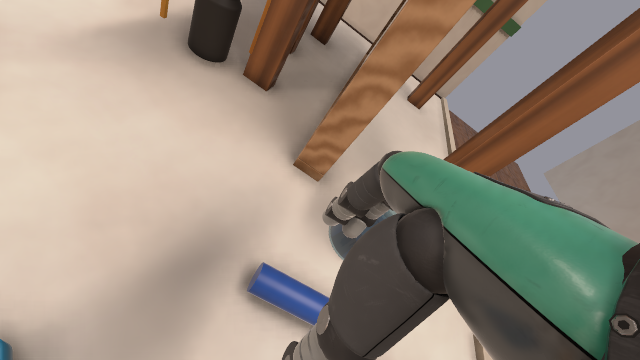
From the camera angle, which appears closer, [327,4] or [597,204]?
[327,4]

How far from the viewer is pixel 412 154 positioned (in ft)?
0.446

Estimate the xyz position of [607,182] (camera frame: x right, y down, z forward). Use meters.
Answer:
(4.322, 0.038, 3.954)

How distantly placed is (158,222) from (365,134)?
20.04 inches

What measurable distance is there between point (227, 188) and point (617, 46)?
51.3 centimetres

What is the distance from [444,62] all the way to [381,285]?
992 mm

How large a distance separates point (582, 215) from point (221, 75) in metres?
0.560

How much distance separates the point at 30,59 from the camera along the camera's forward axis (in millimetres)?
338

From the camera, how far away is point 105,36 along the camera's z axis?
424 millimetres

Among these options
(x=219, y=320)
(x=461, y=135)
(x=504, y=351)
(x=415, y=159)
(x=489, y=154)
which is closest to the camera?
(x=504, y=351)

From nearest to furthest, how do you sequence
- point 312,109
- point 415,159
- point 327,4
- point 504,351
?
point 504,351 < point 415,159 < point 312,109 < point 327,4

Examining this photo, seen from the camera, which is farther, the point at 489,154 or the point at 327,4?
the point at 327,4

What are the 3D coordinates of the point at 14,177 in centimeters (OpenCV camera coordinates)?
(-30.1, -0.2, 25.9)

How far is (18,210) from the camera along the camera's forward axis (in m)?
0.246

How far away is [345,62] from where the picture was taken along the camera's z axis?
0.903 metres

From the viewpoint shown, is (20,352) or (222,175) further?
(222,175)

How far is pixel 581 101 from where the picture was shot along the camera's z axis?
1.146ft

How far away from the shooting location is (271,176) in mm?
430

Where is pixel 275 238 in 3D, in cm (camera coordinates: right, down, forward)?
(-6.2, 8.2, 36.7)

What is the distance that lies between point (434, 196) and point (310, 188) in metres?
0.368

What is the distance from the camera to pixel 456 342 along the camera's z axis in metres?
0.425

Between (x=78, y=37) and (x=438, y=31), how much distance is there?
509 millimetres

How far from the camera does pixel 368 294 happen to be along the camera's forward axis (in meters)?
0.096
